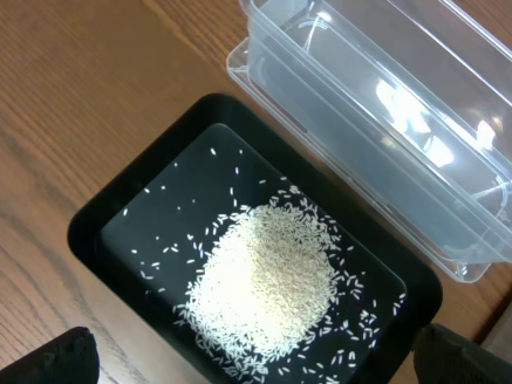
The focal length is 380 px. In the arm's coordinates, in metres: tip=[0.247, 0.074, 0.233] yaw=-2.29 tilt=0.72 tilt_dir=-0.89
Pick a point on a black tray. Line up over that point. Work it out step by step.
Black tray: pixel (178, 165)
Going straight down, the gripper lands at: (210, 319)
Error right in the picture ≈ -0.036 m
Error up in the picture ≈ 0.138 m
Picture right, in the arm's axes = (cos(yaw), sin(yaw)) = (cos(-2.29), sin(-2.29)) = (-0.659, -0.752)
Picture up, in the arm's axes = (-sin(yaw), cos(yaw)) = (0.752, -0.659)
Move = error right * picture right + error up * picture up = -0.036 * (-0.659, -0.752) + 0.138 * (0.752, -0.659) = (0.128, -0.064) m
Goal = tip + move = (0.247, 0.074) + (0.128, -0.064) = (0.375, 0.010) m
Length of the move = sqrt(0.128^2 + (-0.064)^2) = 0.143 m
Lined up before moving (within 0.02 m)? 0.143 >= 0.02, so no
